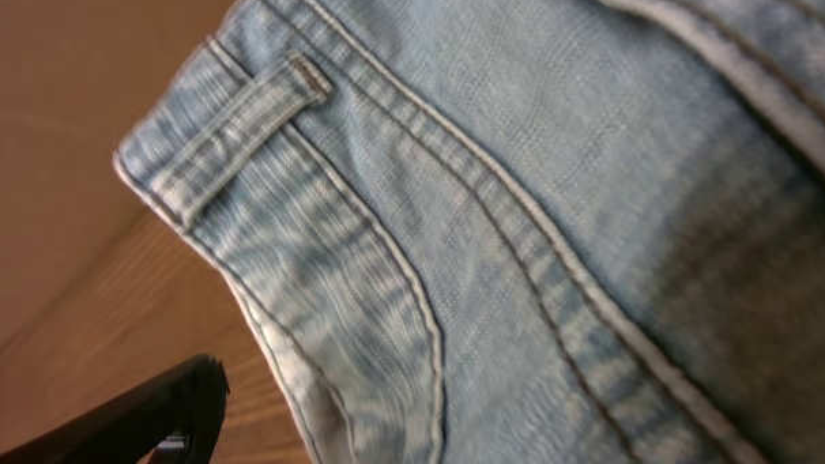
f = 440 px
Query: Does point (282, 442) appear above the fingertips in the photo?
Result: No.
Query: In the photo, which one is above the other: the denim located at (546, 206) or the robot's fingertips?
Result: The denim located at (546, 206) appears above the robot's fingertips in the photo.
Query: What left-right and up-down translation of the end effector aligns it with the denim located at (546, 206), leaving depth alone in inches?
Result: Shift 0.9 inches to the right and 1.5 inches up.
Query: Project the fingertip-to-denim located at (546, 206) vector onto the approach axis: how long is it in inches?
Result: The denim located at (546, 206) is 0.3 inches ahead.
